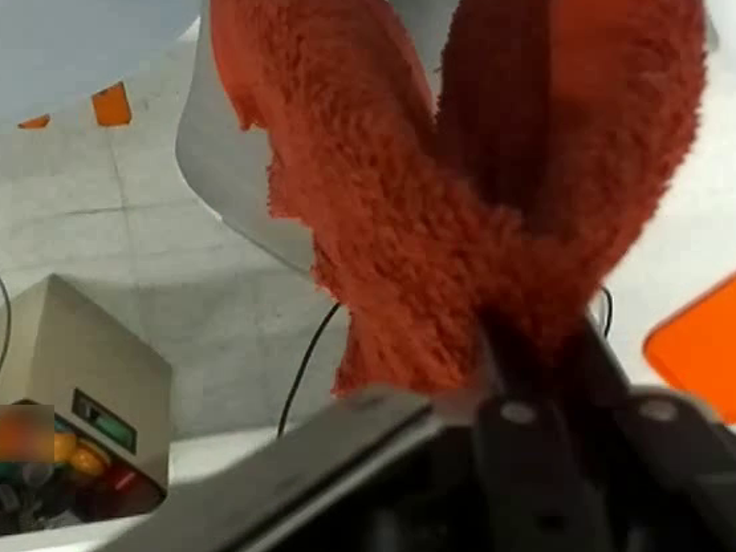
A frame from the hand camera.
A string stretched from pixel (296, 281) to pixel (540, 142) would measure 1.39 metres.
Measured from the camera, pixel (215, 328) is 1.58 metres away.
Out of pixel (540, 461) and pixel (614, 295), closest to the camera is pixel (540, 461).
